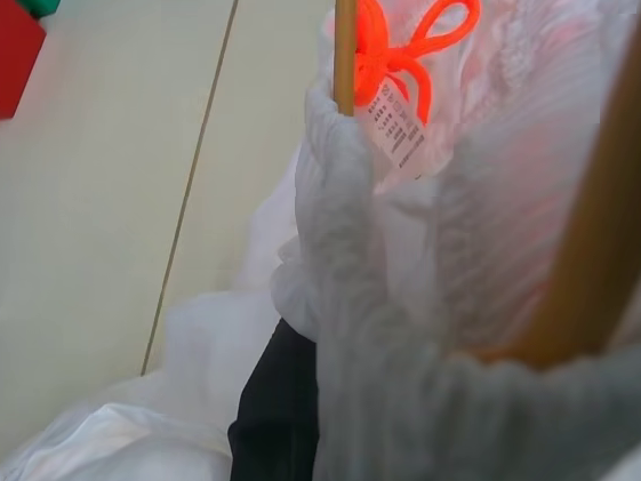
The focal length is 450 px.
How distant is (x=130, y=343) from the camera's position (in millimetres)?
245

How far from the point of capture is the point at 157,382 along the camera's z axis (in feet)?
0.733

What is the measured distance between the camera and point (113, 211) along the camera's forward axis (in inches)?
11.50

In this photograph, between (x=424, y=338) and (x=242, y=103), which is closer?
(x=424, y=338)

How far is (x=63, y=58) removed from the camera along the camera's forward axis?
39.3 cm

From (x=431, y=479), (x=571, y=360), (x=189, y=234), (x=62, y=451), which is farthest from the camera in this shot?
(x=189, y=234)

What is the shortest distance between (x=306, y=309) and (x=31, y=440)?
242mm

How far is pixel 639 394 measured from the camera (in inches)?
3.65

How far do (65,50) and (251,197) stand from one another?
0.278 m

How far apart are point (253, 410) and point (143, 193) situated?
0.253 m

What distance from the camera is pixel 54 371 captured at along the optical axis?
0.843 feet

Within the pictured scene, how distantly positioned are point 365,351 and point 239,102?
25.2 cm

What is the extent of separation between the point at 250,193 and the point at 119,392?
12.8 cm

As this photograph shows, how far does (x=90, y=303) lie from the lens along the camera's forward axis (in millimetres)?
269

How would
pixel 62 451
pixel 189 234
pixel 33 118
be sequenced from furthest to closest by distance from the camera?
pixel 33 118
pixel 189 234
pixel 62 451

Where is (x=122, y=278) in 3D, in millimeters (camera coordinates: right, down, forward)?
(-119, 23, 267)

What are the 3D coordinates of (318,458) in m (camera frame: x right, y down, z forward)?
(0.000, 0.032, 0.064)

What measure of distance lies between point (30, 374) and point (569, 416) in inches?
11.49

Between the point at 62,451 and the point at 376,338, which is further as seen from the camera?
the point at 62,451

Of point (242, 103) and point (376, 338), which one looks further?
point (242, 103)

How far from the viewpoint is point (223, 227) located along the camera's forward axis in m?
0.253

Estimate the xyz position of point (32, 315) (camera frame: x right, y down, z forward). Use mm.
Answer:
(-186, 49, 283)

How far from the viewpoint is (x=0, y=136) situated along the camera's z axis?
0.379m
